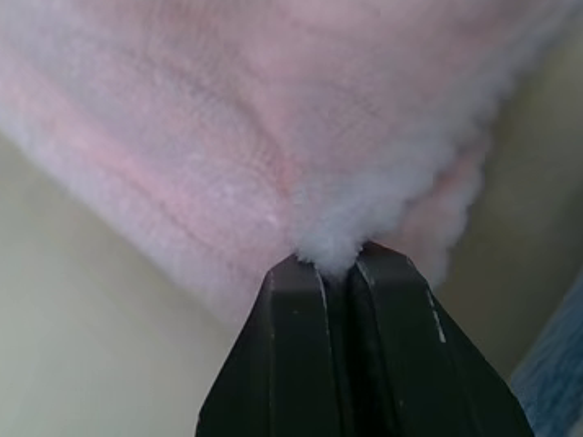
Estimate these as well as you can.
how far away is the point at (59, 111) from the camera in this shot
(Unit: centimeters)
about 12.5 centimeters
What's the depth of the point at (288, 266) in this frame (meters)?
about 0.084 meters
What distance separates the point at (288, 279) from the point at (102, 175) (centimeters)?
about 5.7 centimeters
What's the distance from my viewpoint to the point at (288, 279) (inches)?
about 3.1 inches
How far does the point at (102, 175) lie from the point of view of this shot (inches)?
about 4.8 inches
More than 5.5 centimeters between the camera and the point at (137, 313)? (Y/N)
Y
